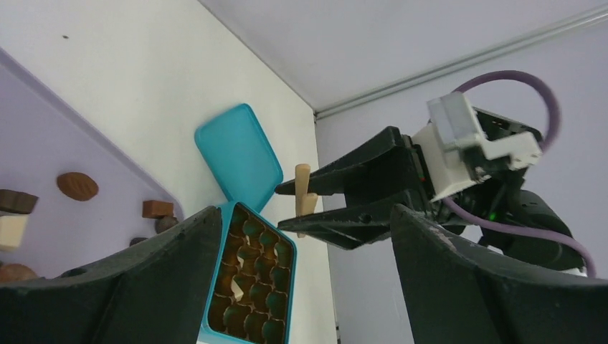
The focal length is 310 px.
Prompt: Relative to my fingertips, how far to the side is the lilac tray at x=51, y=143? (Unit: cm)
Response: 25.4 left

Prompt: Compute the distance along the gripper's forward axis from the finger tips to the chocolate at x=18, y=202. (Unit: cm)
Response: 6.5

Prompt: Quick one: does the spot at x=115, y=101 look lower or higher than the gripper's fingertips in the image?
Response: higher

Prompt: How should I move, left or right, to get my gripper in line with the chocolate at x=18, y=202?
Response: left

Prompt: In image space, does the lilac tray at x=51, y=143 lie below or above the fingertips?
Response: above

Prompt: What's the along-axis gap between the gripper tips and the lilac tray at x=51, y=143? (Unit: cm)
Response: 13.8

